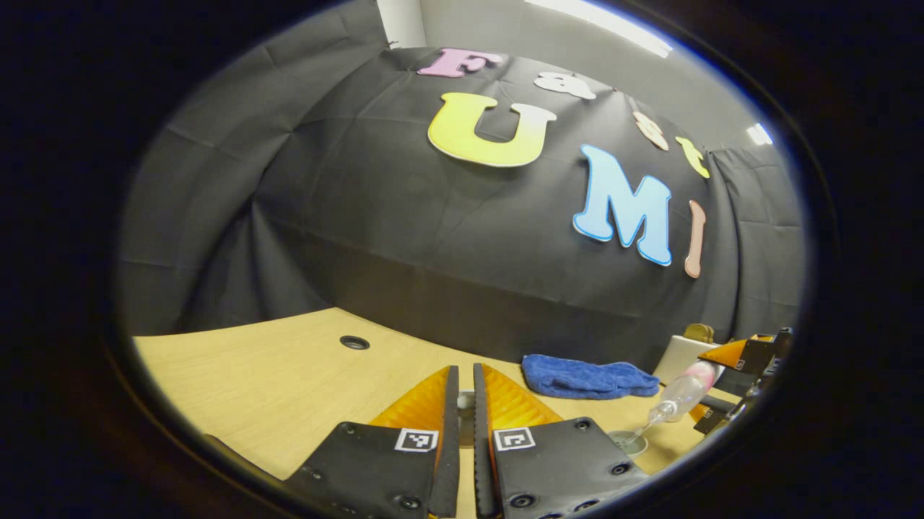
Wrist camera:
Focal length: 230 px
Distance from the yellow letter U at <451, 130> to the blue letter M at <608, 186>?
46.9 cm
